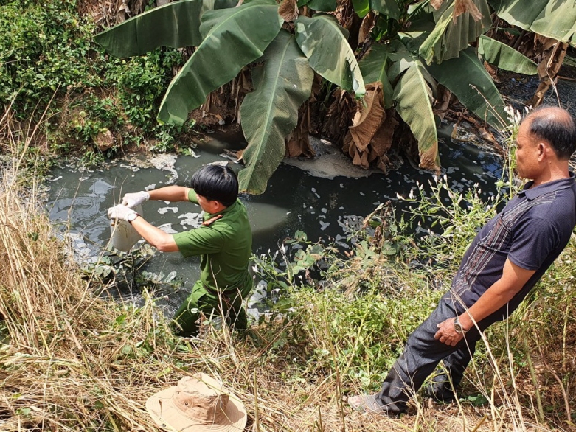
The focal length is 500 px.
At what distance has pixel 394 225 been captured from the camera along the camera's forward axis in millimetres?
4409

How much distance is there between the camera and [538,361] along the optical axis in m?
3.04

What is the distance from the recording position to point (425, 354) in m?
2.52

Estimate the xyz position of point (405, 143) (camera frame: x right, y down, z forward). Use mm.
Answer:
(1588, -984, 6797)

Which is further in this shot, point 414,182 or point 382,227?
point 414,182

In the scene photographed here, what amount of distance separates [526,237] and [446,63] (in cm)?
393

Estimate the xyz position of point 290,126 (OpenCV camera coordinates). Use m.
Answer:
(0.02, -0.87, 4.87)

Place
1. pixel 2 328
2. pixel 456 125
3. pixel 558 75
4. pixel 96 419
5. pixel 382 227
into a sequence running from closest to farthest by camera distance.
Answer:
pixel 96 419
pixel 2 328
pixel 382 227
pixel 456 125
pixel 558 75

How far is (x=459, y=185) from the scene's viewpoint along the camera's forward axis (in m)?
6.25

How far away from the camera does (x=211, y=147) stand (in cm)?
631

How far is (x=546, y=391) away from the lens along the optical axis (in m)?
2.86

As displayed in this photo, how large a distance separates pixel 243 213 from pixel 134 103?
12.6 feet

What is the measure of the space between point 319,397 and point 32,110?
482 centimetres

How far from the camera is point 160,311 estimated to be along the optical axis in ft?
9.37

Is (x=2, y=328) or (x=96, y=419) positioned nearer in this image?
(x=96, y=419)

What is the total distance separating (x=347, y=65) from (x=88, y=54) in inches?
134

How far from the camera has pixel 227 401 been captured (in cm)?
210

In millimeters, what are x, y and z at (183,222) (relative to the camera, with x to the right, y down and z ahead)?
(-1040, 62, 4994)

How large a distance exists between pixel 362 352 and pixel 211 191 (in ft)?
4.71

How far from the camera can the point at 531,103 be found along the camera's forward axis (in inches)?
246

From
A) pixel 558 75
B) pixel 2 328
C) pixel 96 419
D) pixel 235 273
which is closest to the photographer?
pixel 96 419

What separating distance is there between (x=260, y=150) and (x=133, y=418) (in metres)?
3.01
